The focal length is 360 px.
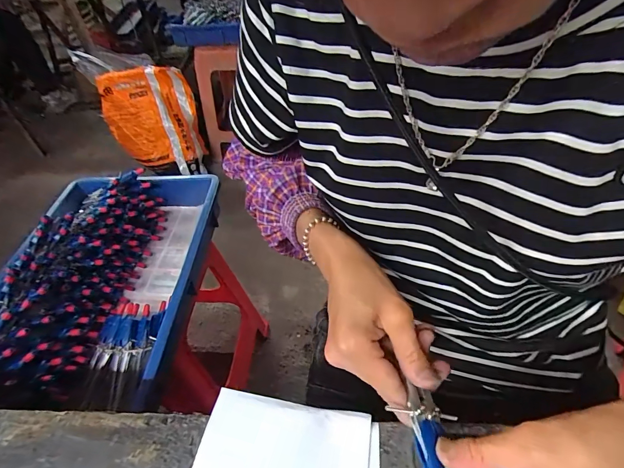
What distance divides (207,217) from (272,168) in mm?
245

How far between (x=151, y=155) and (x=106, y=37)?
4.228 ft

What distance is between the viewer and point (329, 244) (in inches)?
11.96

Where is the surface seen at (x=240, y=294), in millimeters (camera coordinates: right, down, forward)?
(-165, 138, 818)

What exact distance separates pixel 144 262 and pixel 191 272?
14.1cm

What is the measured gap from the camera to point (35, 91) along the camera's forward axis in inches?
72.89

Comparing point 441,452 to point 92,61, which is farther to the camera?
point 92,61

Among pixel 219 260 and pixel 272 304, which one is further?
pixel 272 304

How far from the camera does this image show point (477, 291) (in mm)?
288

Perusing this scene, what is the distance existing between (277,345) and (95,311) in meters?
0.553

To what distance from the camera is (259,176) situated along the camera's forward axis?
38.4 centimetres

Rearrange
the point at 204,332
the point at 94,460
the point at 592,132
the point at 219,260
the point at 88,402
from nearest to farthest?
1. the point at 592,132
2. the point at 94,460
3. the point at 88,402
4. the point at 219,260
5. the point at 204,332

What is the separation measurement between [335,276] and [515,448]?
0.152m

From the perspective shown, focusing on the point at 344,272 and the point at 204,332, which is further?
the point at 204,332

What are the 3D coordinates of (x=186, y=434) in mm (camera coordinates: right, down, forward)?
(-101, 162, 287)

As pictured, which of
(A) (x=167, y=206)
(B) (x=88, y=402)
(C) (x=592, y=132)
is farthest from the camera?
(A) (x=167, y=206)

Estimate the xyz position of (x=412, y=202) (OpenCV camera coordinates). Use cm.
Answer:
(7.8, -2.5, 27.9)

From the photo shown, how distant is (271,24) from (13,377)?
17.60 inches

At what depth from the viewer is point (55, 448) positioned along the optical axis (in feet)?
0.918

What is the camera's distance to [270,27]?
260 mm

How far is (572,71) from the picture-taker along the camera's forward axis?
174 millimetres

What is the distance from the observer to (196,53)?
4.263ft

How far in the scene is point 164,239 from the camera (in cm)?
64.6
